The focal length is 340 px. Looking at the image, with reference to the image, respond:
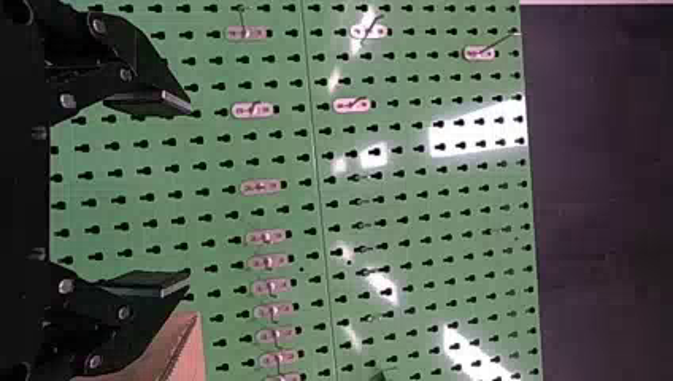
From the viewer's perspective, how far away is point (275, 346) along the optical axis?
0.68m

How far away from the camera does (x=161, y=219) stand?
63.3cm

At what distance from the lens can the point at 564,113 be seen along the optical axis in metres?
1.65

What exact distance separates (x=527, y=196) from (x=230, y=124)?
659 millimetres

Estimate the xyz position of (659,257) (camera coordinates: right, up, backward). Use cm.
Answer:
(172.9, -34.8, -181.4)

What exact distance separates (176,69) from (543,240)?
175.6 cm

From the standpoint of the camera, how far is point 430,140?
2.380ft

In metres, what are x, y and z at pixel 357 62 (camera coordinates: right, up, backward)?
(0.045, 0.263, -0.692)

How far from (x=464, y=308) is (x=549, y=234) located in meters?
1.22

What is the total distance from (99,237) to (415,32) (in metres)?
0.73

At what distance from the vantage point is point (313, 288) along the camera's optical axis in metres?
0.69

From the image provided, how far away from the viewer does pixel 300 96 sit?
2.208 ft

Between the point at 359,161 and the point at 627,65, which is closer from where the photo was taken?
the point at 359,161

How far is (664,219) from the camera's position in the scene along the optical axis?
1804mm

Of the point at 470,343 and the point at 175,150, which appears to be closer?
the point at 175,150

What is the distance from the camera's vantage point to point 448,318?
747mm

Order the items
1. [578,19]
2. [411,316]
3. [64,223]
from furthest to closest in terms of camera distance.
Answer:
[578,19]
[411,316]
[64,223]

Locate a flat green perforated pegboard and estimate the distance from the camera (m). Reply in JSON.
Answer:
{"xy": [413, 238], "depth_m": 0.726}
